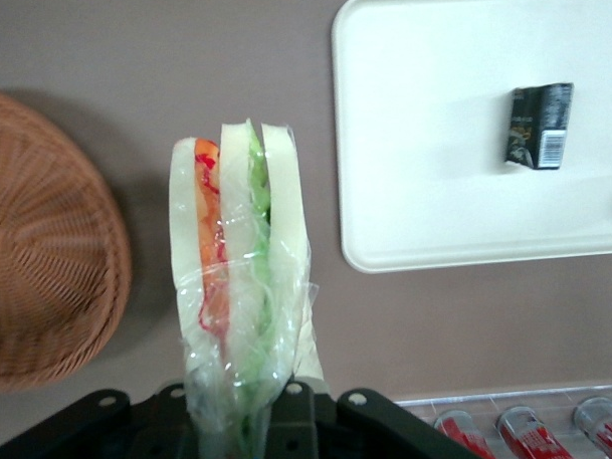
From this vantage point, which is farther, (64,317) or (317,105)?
(64,317)

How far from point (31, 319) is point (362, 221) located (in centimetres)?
37.1

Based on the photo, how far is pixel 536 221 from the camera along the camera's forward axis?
1.383 ft

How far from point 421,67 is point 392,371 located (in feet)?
1.116

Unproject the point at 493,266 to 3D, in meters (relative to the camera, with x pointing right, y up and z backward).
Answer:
(0.211, -0.042, -0.436)

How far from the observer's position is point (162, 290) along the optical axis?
16.74 inches

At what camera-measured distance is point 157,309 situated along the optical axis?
0.431 metres

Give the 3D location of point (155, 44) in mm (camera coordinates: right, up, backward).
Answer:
(-140, 171, -359)

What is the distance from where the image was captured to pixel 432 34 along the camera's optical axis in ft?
1.198

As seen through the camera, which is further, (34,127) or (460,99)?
(460,99)

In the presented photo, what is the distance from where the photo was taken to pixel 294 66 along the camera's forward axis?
0.370 metres

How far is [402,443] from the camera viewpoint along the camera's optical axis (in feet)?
0.299

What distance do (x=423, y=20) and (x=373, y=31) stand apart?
0.157 feet

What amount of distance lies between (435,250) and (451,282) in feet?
0.149

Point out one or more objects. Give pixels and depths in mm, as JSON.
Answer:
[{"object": "wedge", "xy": [240, 316], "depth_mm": 121}, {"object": "dark packet", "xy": [539, 139], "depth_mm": 344}]

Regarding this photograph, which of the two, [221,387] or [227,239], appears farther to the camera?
[227,239]

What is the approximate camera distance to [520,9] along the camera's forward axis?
0.362 meters

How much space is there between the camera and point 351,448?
0.105m
